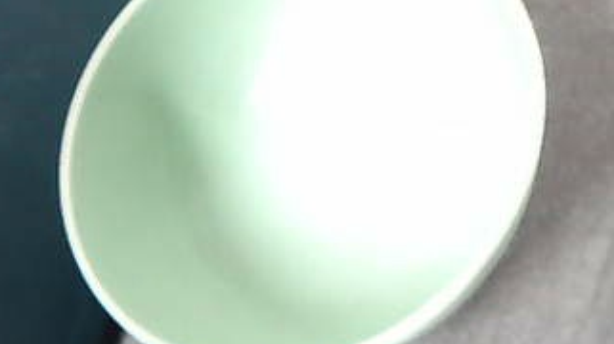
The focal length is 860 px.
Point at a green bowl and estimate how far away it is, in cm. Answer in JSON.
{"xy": [303, 134], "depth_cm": 29.4}
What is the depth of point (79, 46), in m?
0.324
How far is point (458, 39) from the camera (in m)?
0.275
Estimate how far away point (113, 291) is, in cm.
22.9
